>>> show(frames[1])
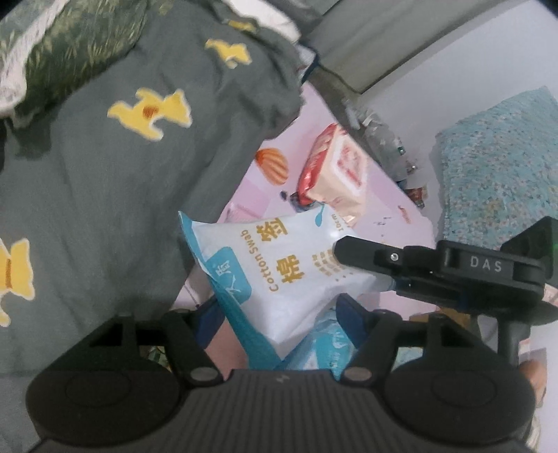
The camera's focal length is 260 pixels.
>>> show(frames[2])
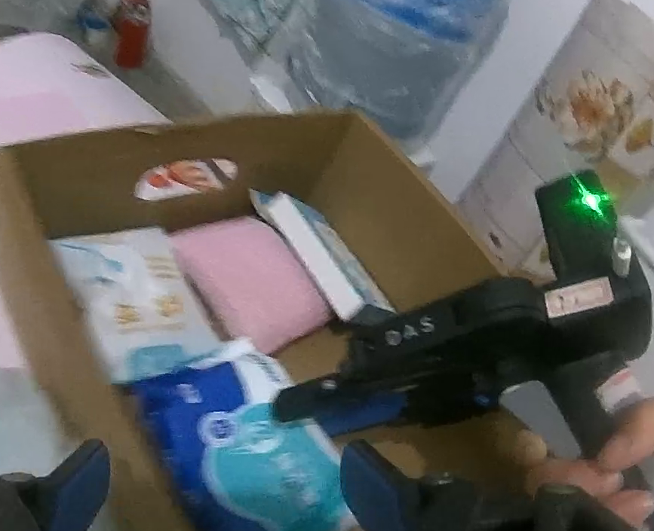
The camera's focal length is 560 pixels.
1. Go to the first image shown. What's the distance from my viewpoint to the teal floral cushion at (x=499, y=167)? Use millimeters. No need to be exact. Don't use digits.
one thousand one hundred forty-six millimetres
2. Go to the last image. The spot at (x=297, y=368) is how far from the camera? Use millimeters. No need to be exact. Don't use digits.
three hundred ninety-nine millimetres
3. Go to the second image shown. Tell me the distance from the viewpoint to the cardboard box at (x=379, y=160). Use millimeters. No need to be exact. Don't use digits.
four hundred forty-eight millimetres
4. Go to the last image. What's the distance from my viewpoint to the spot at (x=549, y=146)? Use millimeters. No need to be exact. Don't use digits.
six hundred seventy-nine millimetres
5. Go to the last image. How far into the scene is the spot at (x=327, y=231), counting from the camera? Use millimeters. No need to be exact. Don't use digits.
four hundred fifty-eight millimetres
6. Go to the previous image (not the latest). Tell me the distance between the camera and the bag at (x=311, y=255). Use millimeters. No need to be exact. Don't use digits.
one hundred sixty millimetres
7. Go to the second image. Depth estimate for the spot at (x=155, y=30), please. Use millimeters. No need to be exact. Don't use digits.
one thousand five hundred sixty-eight millimetres
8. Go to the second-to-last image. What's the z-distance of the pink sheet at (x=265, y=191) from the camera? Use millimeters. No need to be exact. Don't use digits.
three hundred forty-eight millimetres
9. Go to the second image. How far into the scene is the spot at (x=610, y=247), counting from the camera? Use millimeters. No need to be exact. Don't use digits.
two hundred thirty-six millimetres
